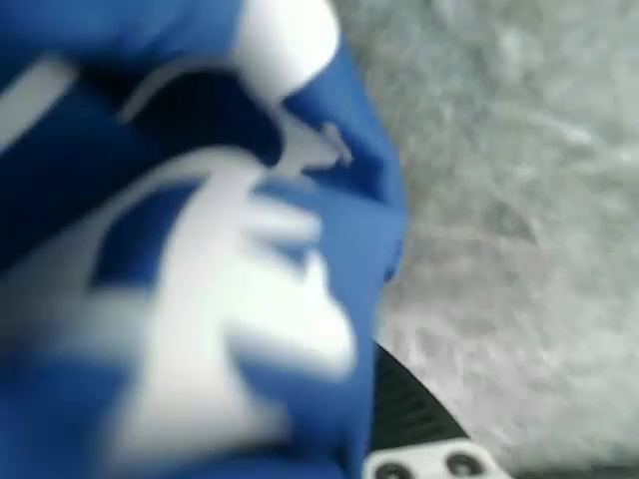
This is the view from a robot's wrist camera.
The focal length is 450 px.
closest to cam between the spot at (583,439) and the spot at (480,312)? Comparing the spot at (583,439) with the spot at (480,312), the nearer to the camera is the spot at (480,312).
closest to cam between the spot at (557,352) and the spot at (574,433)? Comparing the spot at (557,352) with the spot at (574,433), the nearer to the camera is the spot at (557,352).
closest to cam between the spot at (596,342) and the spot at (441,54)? Comparing the spot at (596,342) with the spot at (441,54), the nearer to the camera is the spot at (441,54).
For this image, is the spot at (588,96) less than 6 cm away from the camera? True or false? False.
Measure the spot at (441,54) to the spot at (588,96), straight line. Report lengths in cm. A straight line from the spot at (441,54) to the spot at (588,96) would be 2.9 cm long.
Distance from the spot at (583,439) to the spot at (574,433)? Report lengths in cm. The spot at (574,433) and the spot at (583,439) are 0.6 cm apart.
